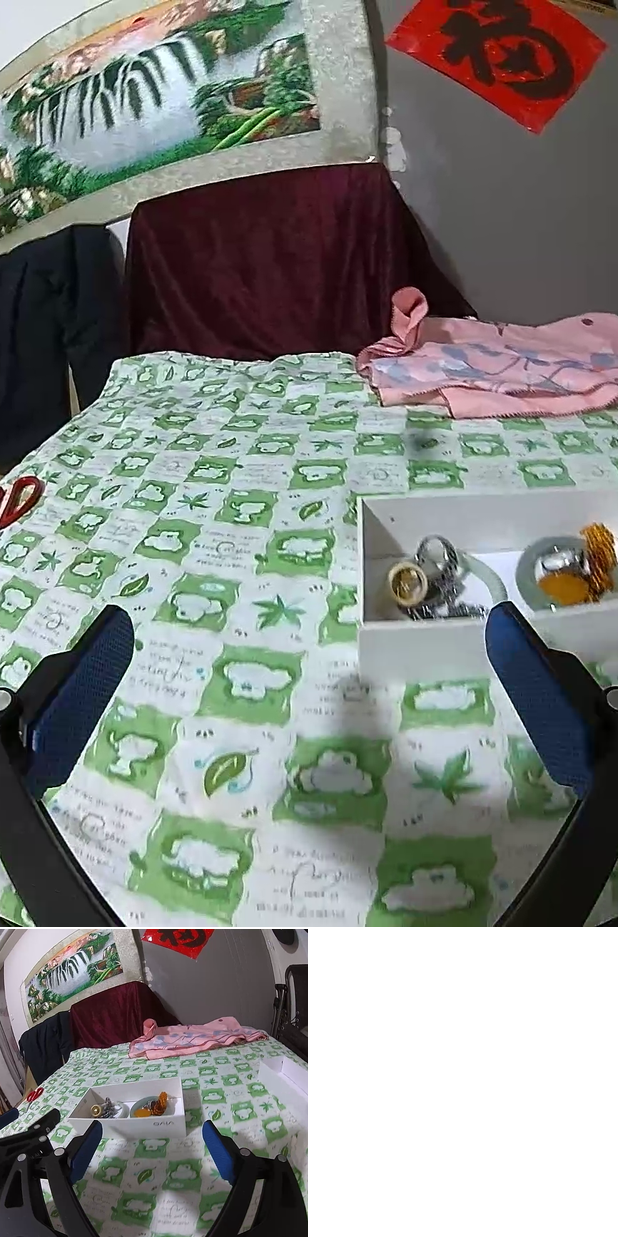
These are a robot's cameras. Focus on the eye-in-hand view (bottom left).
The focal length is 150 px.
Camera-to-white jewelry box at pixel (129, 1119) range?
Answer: 18.3 centimetres
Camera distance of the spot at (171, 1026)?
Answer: 70.8 centimetres
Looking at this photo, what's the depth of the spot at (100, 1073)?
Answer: 43.7 centimetres
